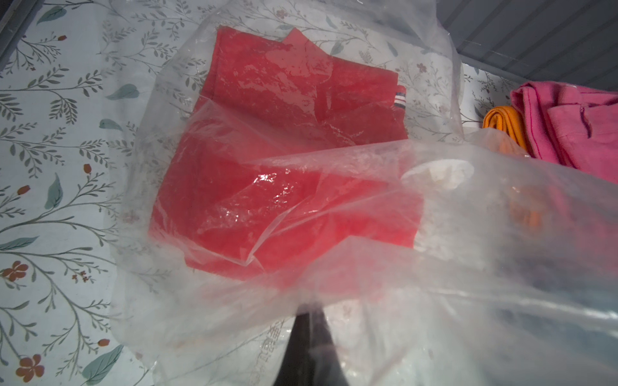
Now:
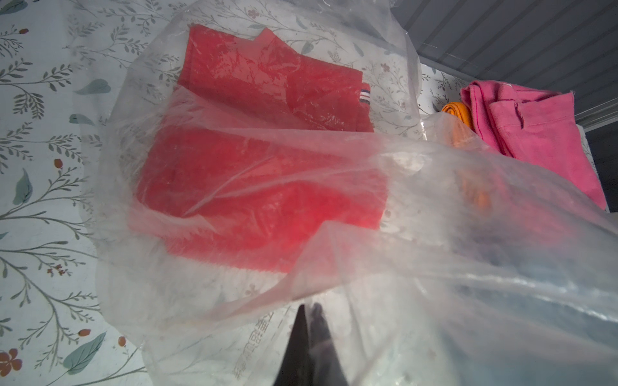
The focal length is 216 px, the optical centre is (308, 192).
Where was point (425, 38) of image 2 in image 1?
[467, 35]
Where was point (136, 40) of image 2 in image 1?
[165, 44]
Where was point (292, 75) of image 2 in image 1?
[320, 78]
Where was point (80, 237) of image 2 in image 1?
[104, 244]
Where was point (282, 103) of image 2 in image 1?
[309, 108]
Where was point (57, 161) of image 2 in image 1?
[86, 166]
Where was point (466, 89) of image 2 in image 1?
[518, 91]
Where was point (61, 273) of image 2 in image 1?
[85, 280]
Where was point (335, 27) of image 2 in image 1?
[368, 26]
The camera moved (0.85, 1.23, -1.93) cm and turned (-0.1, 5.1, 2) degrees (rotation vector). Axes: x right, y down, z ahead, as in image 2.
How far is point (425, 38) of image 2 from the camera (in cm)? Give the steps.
Same point in image 1: (467, 35)
Lens distortion: small, but non-square pixels can throw off triangulation
Depth ≈ 42.9 cm
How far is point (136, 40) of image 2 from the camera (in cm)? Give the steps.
Same point in image 1: (165, 44)
Lens distortion: small, but non-square pixels can throw off triangulation
Depth ≈ 26.8 cm
